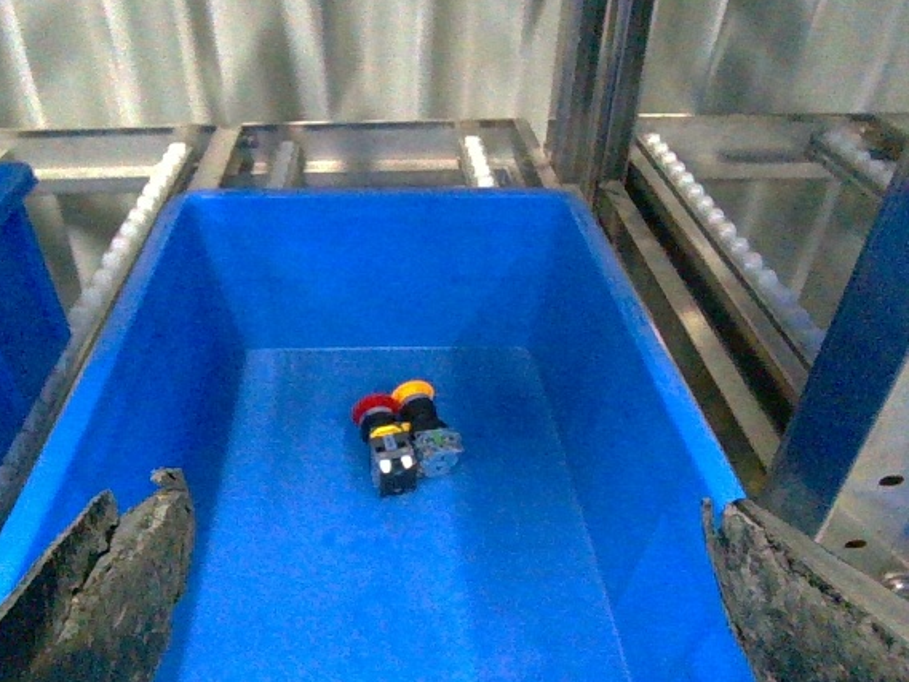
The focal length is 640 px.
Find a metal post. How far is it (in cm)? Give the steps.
Pixel: (606, 13)
Opposite edges: (558, 81), (639, 93)
Apparent size = sqrt((639 - 558)^2 + (93 - 81)^2) = 82 px
Actual size: about 10.7 cm
Distance = focal length * actual size / apparent size = 640 * 10.7 / 82 = 83.5 cm
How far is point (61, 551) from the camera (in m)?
0.078
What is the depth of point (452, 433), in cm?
50.5
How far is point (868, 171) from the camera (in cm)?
95.4
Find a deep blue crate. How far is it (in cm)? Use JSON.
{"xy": [527, 599], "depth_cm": 42.7}
